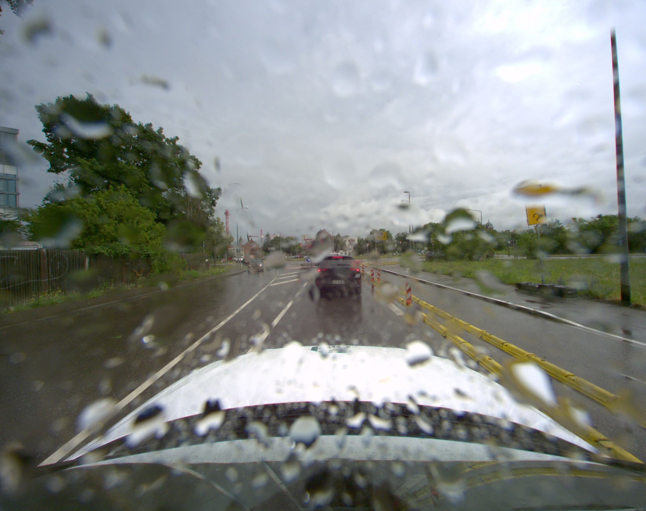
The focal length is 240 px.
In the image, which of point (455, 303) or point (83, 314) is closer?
point (455, 303)

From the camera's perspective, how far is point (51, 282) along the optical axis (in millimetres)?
9420

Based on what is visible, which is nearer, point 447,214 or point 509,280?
point 509,280

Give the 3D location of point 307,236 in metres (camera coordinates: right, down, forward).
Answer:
(-2.61, -2.20, 31.50)

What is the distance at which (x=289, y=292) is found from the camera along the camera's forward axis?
32.8ft

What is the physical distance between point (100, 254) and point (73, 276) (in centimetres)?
154

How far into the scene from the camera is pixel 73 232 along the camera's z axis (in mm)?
15091

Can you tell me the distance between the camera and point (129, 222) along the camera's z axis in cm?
1902

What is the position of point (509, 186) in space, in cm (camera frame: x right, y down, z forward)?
(607, -223, 808)

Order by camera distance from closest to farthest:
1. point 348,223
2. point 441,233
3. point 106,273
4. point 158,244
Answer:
point 106,273 < point 158,244 < point 348,223 < point 441,233

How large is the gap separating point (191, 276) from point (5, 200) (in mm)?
62731

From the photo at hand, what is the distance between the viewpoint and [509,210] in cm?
821

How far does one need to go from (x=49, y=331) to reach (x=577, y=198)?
18.5 meters

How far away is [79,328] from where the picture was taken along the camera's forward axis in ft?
33.6

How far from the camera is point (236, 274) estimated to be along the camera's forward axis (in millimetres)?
24963

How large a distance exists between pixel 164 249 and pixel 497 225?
18.7 meters

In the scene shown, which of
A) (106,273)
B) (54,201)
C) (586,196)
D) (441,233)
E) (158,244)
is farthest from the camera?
(441,233)

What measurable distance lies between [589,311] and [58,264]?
1727 centimetres

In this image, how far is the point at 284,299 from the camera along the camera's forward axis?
8.39m

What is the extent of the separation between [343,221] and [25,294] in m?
23.0

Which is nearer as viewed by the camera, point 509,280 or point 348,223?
point 509,280

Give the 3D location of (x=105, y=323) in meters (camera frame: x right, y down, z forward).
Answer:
(-10.57, 3.25, 11.49)

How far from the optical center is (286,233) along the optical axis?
31107mm
